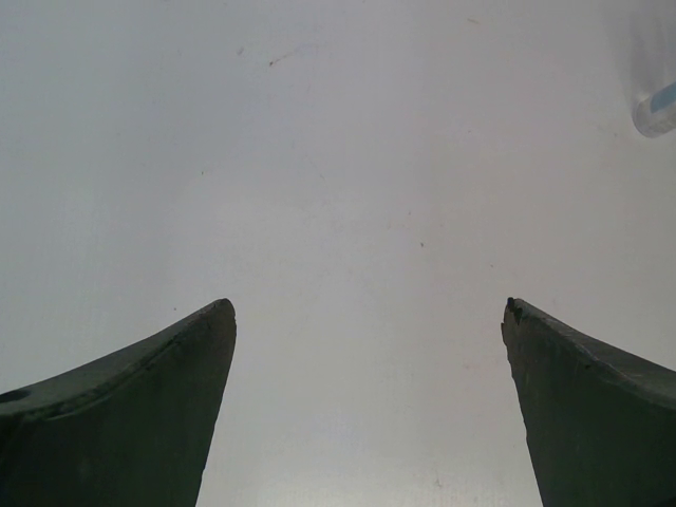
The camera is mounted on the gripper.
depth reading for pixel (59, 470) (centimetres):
6.9
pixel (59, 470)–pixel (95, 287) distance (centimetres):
29.5
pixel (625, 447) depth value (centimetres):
7.4
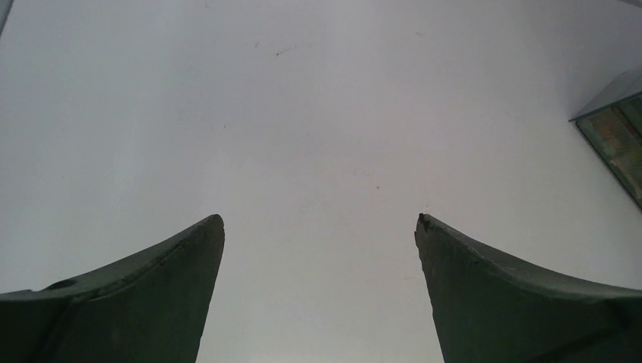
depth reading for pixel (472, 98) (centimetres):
43.9
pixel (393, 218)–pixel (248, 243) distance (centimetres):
16.5
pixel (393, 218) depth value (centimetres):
37.7
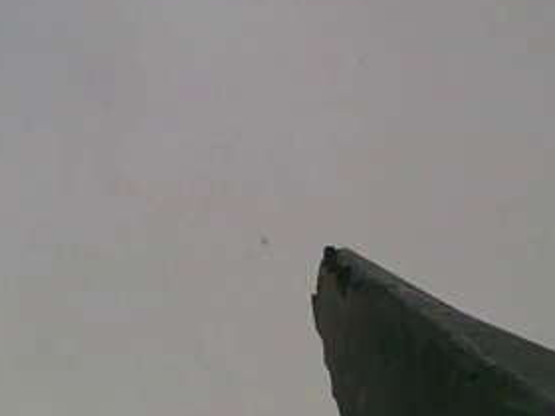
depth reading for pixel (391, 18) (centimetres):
48.4
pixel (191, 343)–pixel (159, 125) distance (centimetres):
10.5
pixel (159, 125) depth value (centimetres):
41.1
